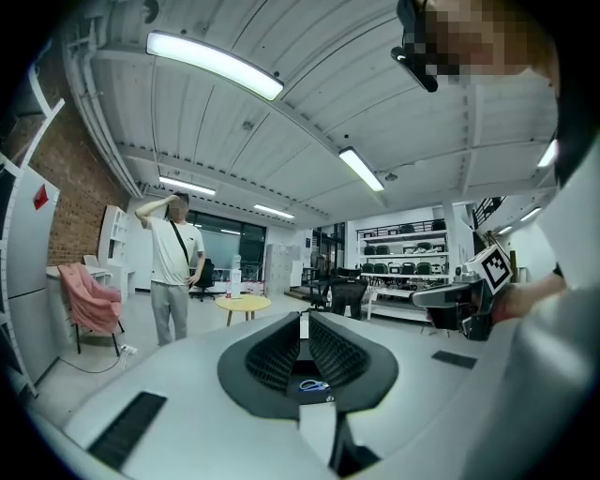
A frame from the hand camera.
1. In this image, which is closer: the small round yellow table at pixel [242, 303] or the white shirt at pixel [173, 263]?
The white shirt.
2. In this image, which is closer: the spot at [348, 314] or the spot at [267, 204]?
The spot at [348, 314].
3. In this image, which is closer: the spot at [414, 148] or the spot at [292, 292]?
The spot at [414, 148].
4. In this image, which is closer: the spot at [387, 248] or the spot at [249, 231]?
The spot at [387, 248].
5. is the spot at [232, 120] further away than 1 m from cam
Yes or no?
Yes.
